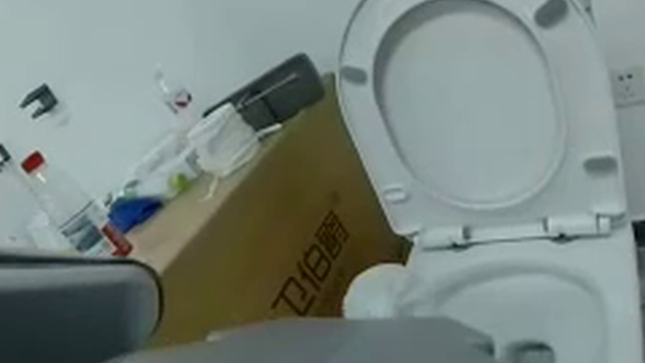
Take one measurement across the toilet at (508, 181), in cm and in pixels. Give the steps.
Physical size ≈ 35.1 cm
Endpoints: (374, 185), (621, 179)
Size in the image = √((621 − 374)² + (185 − 179)²) = 247 px
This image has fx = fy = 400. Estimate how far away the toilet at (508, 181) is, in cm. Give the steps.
Distance = focal length × physical size ÷ size in the image = 400 × 35.1 ÷ 247 = 56.8 cm
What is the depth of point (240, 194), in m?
0.634
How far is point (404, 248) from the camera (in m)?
1.052
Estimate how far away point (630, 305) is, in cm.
42.4
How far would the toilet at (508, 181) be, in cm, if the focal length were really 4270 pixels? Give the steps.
Distance = focal length × physical size ÷ size in the image = 4270 × 35.1 ÷ 247 = 606.8 cm
